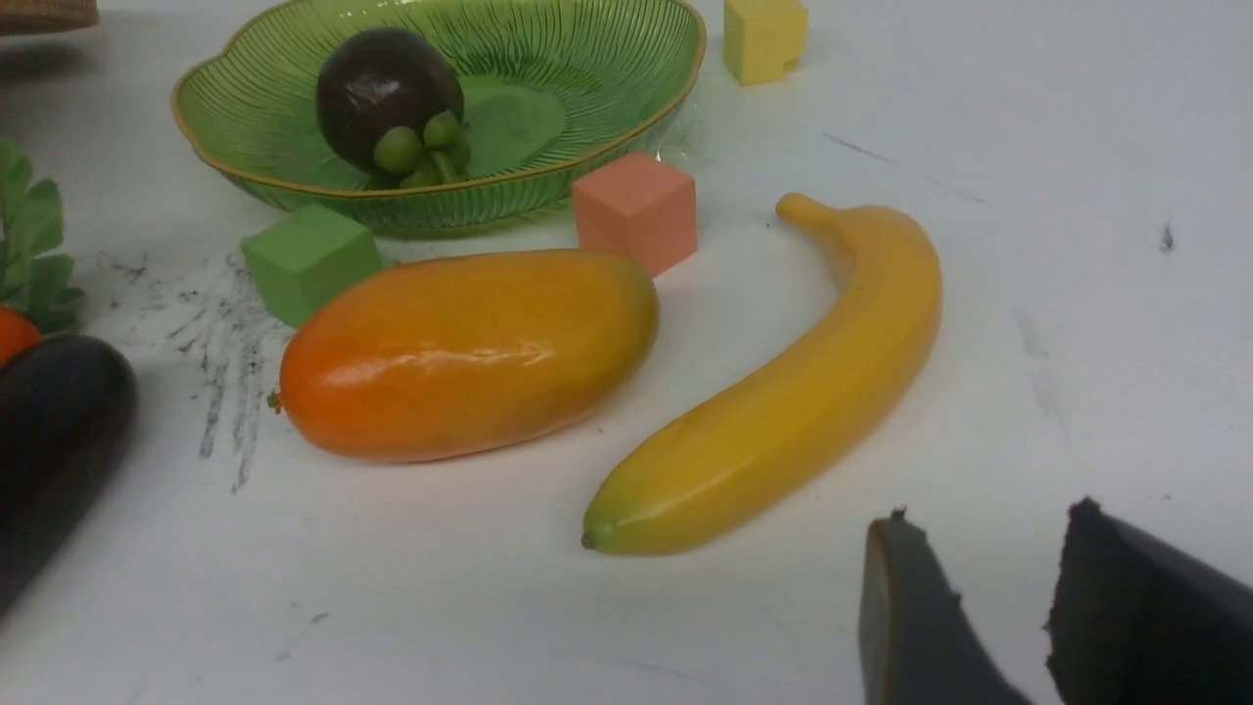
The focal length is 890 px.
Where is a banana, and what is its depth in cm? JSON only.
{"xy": [794, 392], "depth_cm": 26.3}
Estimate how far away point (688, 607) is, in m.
0.247
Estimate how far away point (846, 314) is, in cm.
28.8
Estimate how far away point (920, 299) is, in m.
0.293
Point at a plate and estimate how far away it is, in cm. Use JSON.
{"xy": [606, 59], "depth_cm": 47.7}
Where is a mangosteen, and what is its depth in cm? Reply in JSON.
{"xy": [386, 89], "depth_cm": 36.9}
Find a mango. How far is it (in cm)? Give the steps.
Location: (470, 352)
Endpoints: (280, 384), (657, 323)
Apparent size = √((657 - 280)² + (384 - 323)²) = 382 px
Real size ≈ 11.6 cm
Distance from the camera = focal length × real size / apparent size = 890 × 11.6 / 382 = 27.0 cm
